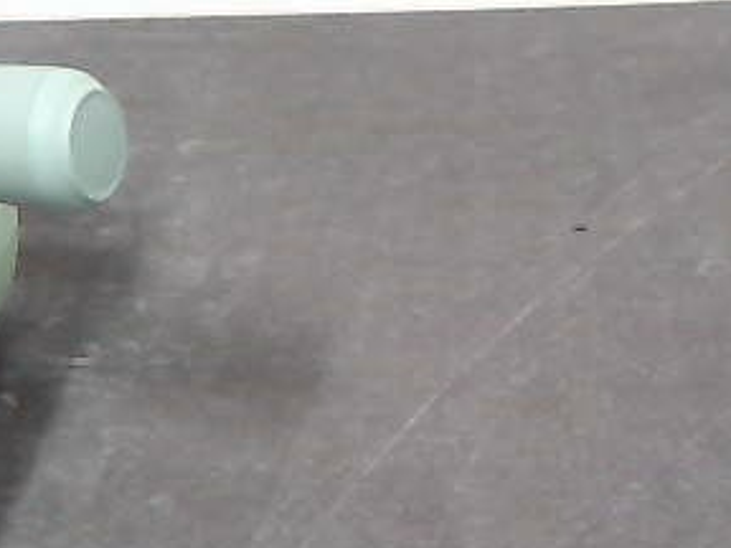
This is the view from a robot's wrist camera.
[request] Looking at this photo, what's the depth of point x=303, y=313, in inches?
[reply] Its depth is about 16.0 inches.
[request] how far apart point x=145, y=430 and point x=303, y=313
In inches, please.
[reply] Close to 3.1 inches.
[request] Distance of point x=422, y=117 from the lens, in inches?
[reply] Maybe 22.1 inches.
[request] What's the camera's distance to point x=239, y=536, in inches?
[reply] Its depth is about 12.1 inches.
